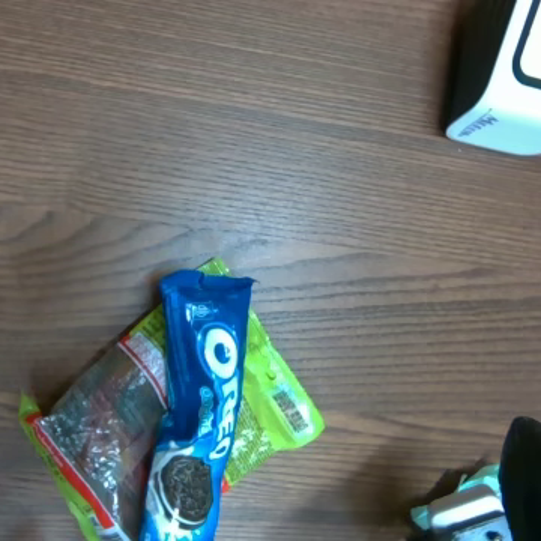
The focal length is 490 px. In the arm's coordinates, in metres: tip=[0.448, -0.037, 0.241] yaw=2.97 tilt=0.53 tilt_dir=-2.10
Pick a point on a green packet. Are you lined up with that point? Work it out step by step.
Green packet: pixel (92, 441)
Going straight down, the gripper lands at: (168, 340)
Gap right in the picture ≈ -0.043 m
Gap up in the picture ≈ -0.061 m
Picture right, in the arm's axes = (cos(yaw), sin(yaw)) = (cos(2.97), sin(2.97)) = (-0.985, 0.171)
Picture up, in the arm's axes = (-sin(yaw), cos(yaw)) = (-0.171, -0.985)
Move = gap right * picture right + gap up * picture up = -0.043 * (-0.985, 0.171) + (-0.061) * (-0.171, -0.985) = (0.053, 0.053) m
Target = tip + move = (0.448, -0.037) + (0.053, 0.053) = (0.501, 0.016) m
Distance to move = sqrt(0.053^2 + 0.053^2) = 0.075 m
Lined up (within 0.02 m)? 0.075 >= 0.02, so no
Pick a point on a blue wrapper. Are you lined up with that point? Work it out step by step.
Blue wrapper: pixel (206, 299)
Going straight down, the gripper lands at: (168, 340)
Gap right in the picture ≈ 0.022 m
Gap up in the picture ≈ 0.024 m
Picture right, in the arm's axes = (cos(yaw), sin(yaw)) = (cos(2.97), sin(2.97)) = (-0.985, 0.171)
Picture up, in the arm's axes = (-sin(yaw), cos(yaw)) = (-0.171, -0.985)
Move = gap right * picture right + gap up * picture up = 0.022 * (-0.985, 0.171) + 0.024 * (-0.171, -0.985) = (-0.026, -0.020) m
Target = tip + move = (0.448, -0.037) + (-0.026, -0.020) = (0.422, -0.057) m
Distance to move = sqrt((-0.026)^2 + (-0.020)^2) = 0.033 m
Lined up (within 0.02 m)? 0.033 >= 0.02, so no
